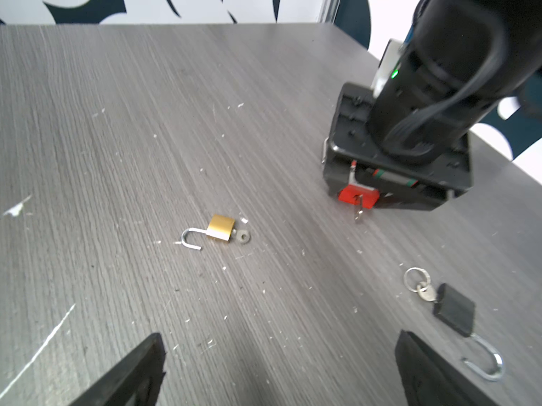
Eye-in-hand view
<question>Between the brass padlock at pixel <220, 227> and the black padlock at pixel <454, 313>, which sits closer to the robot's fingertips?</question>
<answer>brass padlock</answer>
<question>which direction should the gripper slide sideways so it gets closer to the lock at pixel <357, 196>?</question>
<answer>right</answer>
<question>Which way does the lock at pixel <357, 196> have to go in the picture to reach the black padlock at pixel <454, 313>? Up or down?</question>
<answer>down</answer>
